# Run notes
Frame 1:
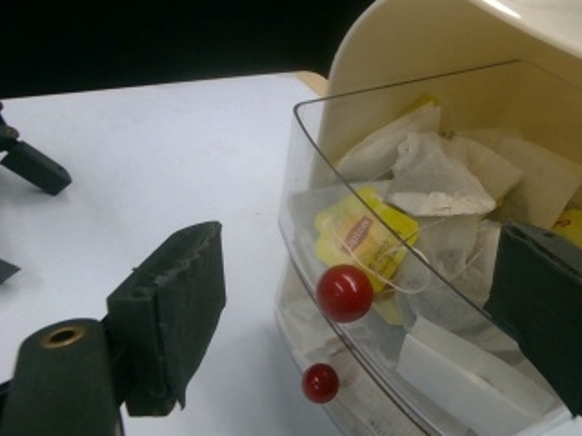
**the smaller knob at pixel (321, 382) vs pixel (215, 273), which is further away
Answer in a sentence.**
It would be the smaller knob at pixel (321, 382).

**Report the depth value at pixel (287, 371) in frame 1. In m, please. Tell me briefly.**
Around 0.240m.

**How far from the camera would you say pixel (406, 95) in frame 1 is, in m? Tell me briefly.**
Maybe 0.172m.

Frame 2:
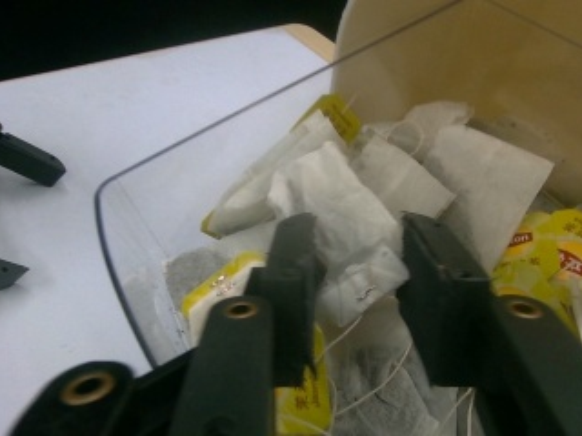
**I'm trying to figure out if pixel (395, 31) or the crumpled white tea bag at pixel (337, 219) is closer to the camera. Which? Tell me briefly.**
The crumpled white tea bag at pixel (337, 219).

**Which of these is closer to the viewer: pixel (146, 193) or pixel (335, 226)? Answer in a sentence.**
Pixel (335, 226) is the nearer one.

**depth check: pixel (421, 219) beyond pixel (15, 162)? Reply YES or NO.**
NO

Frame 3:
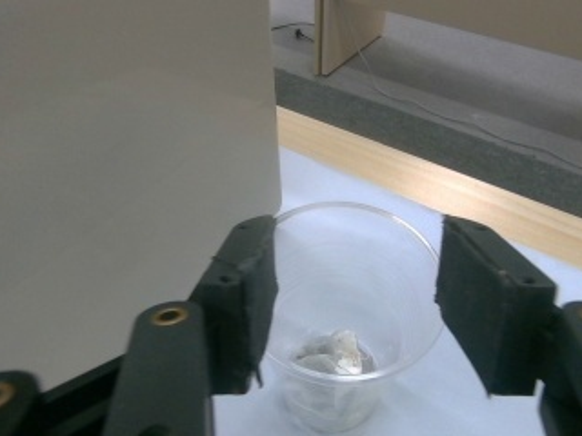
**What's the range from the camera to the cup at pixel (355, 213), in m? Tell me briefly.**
Maybe 0.154m.

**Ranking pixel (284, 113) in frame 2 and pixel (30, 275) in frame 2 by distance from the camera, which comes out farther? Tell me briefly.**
Farther: pixel (284, 113) in frame 2

